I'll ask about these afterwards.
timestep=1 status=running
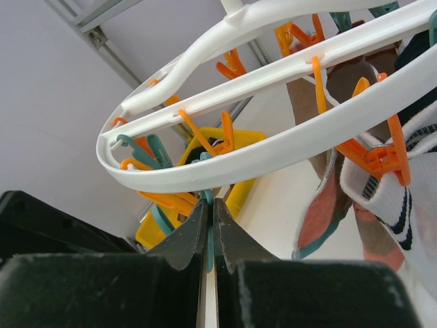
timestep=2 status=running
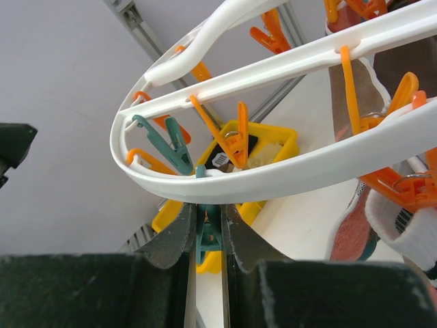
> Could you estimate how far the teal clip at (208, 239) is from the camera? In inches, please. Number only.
5.0
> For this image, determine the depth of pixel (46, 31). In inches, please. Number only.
21.7
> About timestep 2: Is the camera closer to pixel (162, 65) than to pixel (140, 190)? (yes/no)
Yes.
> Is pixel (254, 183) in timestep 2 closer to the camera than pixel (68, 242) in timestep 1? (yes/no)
Yes.
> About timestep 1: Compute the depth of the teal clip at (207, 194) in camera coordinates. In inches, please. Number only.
5.6
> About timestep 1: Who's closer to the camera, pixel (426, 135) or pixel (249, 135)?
pixel (426, 135)
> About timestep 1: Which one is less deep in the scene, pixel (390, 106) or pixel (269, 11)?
pixel (390, 106)
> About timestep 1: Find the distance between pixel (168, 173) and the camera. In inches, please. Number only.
5.6
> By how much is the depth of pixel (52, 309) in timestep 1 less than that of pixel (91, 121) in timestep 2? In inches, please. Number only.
24.6
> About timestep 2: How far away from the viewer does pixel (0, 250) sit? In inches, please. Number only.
26.4
